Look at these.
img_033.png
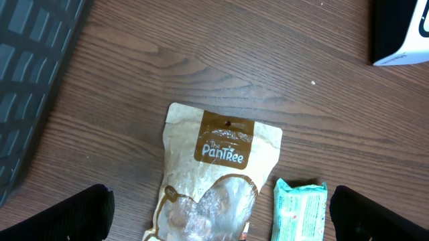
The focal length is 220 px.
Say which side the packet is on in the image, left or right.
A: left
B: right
B

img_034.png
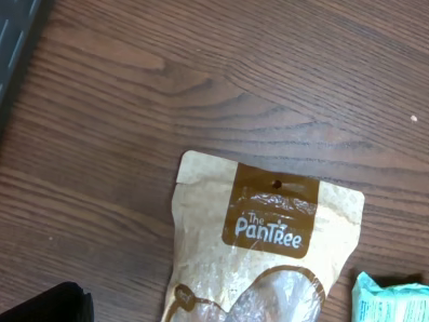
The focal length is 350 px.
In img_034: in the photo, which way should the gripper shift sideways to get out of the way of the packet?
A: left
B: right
A

